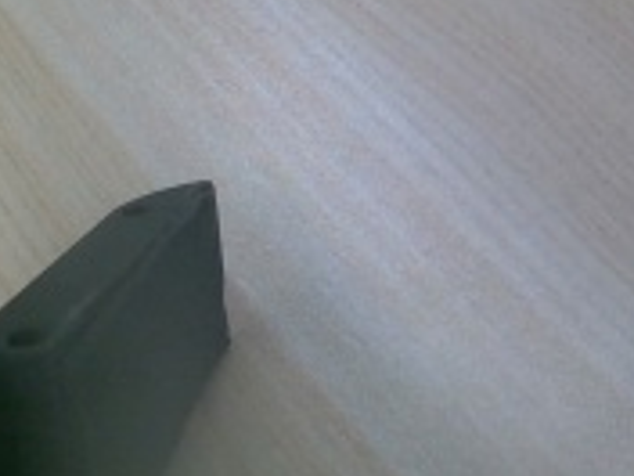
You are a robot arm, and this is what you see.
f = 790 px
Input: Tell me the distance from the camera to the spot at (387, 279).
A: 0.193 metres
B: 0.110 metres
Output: B: 0.110 metres
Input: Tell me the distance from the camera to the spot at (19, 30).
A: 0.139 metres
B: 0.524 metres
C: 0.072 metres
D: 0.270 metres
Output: A: 0.139 metres
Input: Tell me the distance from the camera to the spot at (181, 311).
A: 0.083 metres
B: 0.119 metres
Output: A: 0.083 metres
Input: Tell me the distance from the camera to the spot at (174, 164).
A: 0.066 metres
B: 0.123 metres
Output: B: 0.123 metres
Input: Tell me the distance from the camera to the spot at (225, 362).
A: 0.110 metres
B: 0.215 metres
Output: A: 0.110 metres
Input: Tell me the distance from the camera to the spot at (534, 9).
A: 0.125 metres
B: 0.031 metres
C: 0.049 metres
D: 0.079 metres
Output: A: 0.125 metres
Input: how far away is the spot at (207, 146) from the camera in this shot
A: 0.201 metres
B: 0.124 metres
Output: B: 0.124 metres
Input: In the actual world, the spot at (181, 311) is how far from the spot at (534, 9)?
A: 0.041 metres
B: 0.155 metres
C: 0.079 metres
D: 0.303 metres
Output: C: 0.079 metres
